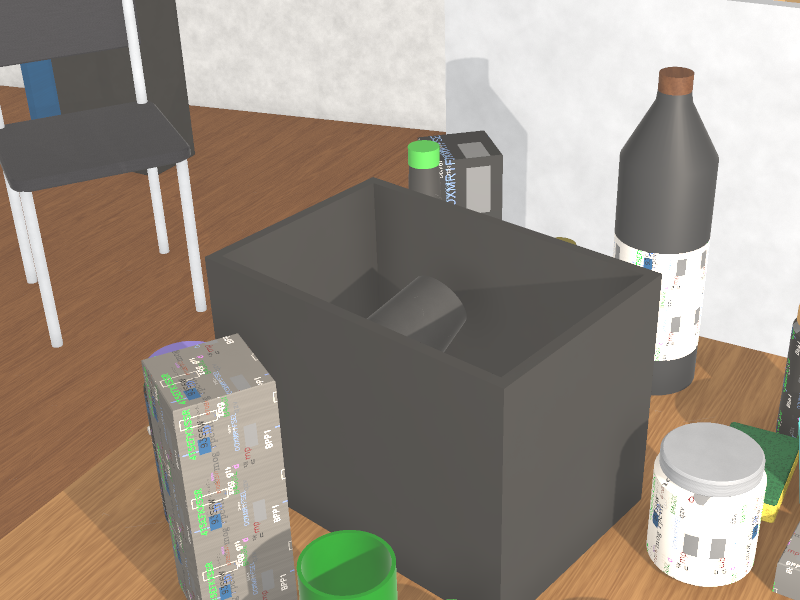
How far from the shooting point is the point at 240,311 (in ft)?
3.026

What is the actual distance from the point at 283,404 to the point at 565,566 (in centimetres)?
25.9

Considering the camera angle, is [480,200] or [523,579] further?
[480,200]

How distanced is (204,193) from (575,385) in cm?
302.5

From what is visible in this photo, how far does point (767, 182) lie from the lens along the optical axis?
1.344m

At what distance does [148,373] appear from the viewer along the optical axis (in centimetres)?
79.7

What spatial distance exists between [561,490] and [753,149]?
637mm

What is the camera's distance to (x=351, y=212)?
103.2cm

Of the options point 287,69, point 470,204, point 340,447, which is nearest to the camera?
point 340,447

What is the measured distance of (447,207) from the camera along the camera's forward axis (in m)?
0.992

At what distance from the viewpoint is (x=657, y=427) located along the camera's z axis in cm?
107.6

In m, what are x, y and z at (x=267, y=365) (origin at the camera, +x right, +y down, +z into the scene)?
(-0.107, 0.053, 0.927)

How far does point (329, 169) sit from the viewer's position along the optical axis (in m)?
3.865

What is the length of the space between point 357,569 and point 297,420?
0.150m

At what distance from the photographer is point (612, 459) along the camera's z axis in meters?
0.916

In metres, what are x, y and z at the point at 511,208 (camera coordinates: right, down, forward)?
(0.149, -0.123, 1.542)

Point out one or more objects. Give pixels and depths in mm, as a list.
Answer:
- bottle [669, 219]: 1027 mm

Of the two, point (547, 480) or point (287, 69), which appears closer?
point (547, 480)
